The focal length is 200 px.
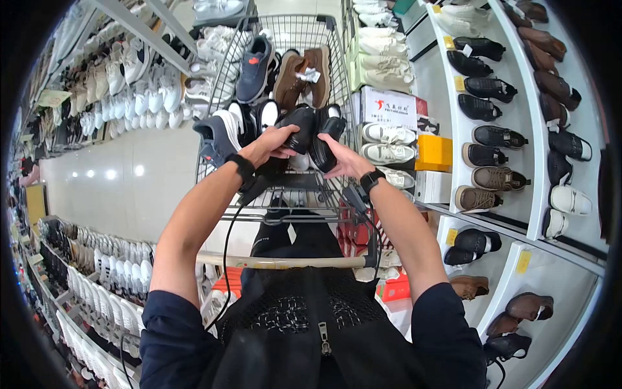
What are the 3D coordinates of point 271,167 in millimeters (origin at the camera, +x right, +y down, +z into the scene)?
(-126, -85, 632)

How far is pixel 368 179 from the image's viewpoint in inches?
15.87

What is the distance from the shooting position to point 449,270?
77.2 cm

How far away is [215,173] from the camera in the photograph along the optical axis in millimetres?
303

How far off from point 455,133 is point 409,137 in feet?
0.803

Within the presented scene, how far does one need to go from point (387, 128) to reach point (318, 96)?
0.366 meters

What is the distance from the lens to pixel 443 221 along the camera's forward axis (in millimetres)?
756

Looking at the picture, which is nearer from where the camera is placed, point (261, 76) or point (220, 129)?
point (220, 129)

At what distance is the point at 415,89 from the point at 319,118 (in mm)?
1343

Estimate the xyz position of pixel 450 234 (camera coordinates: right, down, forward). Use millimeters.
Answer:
(638, 187, 731)

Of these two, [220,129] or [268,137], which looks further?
[220,129]

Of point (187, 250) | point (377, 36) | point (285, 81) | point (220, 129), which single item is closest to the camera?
point (187, 250)

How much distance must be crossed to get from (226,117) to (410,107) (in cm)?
98.3

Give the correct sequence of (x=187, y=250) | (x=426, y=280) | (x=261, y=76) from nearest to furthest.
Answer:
(x=187, y=250) → (x=426, y=280) → (x=261, y=76)

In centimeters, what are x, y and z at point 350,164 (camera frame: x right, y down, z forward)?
(9.2, -6.7, 45.4)

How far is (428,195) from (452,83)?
589 mm

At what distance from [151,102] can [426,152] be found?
155.8cm

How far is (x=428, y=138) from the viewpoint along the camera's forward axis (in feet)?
2.935

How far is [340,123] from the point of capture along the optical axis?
0.536 metres

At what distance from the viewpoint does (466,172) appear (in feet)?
2.157

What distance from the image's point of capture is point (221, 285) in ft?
3.644

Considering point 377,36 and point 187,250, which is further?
point 377,36

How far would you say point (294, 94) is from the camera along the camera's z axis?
706 millimetres
